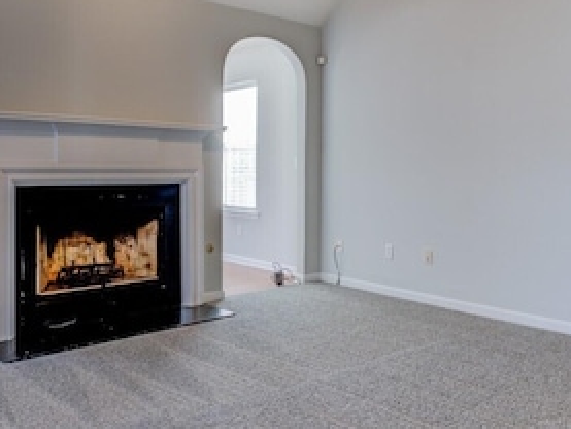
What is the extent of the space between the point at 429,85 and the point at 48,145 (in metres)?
3.00

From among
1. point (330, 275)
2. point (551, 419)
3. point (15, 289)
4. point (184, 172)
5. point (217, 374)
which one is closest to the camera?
point (551, 419)

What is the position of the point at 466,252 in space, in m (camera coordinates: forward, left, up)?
(4.60, -1.47, -0.30)

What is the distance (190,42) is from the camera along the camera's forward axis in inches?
192

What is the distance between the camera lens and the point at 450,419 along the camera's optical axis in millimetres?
2679

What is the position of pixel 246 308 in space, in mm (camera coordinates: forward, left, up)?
(4829, 310, -768)

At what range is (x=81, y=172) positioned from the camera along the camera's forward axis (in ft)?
14.0

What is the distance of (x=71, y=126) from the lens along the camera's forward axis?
13.6 ft

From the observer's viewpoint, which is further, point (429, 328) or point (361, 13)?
point (361, 13)

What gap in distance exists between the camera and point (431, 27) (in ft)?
15.6

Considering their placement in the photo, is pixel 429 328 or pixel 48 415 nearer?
pixel 48 415

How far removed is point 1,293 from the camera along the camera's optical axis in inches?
155

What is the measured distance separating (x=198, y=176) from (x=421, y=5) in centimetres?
237

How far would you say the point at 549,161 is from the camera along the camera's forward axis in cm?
403

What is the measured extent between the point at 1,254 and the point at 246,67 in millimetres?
4101

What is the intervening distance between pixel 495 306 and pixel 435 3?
2.51m

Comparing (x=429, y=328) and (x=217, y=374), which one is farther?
(x=429, y=328)

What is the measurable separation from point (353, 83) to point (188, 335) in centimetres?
283

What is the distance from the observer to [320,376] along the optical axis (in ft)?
10.7

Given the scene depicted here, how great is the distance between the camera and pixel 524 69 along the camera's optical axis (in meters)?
4.14

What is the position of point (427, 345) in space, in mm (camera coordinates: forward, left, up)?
(3796, -943, -856)

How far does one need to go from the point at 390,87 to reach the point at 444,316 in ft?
6.73

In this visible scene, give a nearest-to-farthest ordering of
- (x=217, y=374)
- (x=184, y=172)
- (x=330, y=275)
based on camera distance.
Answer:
(x=217, y=374), (x=184, y=172), (x=330, y=275)
